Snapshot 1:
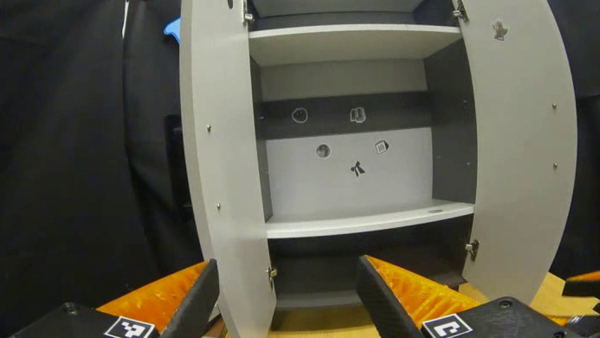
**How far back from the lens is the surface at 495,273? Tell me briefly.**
0.396 meters.

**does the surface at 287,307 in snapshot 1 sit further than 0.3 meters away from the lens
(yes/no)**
Yes

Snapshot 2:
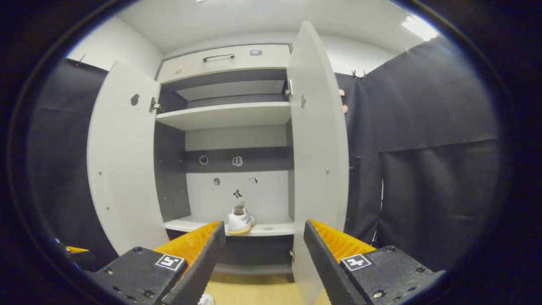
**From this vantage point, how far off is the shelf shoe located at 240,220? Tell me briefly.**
Depth: 0.436 meters.

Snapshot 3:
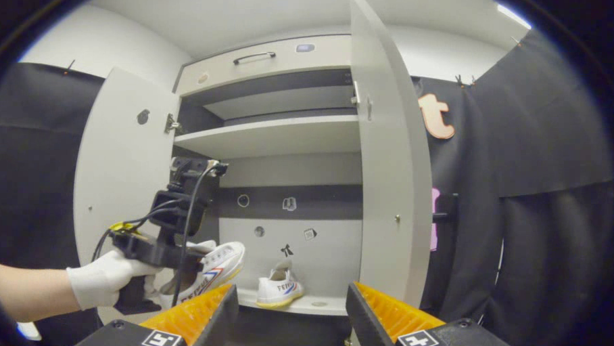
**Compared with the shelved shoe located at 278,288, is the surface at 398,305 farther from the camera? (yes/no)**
No

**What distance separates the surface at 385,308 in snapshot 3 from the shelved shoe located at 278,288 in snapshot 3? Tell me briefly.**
Best guess: 0.365 meters.

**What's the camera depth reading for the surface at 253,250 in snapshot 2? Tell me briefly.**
Somewhere near 0.584 meters.

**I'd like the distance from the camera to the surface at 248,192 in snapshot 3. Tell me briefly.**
The depth is 0.749 meters.

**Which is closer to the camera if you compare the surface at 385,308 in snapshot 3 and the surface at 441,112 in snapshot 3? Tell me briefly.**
That would be the surface at 385,308 in snapshot 3.

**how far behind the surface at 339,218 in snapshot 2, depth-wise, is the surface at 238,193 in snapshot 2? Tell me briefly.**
Something like 0.523 meters.

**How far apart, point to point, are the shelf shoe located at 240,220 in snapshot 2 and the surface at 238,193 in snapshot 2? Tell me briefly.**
Around 0.291 meters.

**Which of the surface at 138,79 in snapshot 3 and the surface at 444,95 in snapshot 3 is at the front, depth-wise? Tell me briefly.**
The surface at 138,79 in snapshot 3, by the look of it.

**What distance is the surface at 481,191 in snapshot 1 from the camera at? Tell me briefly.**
0.472 meters, roughly.

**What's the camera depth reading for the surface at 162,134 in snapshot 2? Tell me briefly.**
That's 0.510 meters.

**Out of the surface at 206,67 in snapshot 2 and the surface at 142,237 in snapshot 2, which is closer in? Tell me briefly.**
That would be the surface at 142,237 in snapshot 2.

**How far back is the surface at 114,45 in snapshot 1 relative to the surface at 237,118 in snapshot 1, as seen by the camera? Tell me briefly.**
I'd say 0.364 meters.

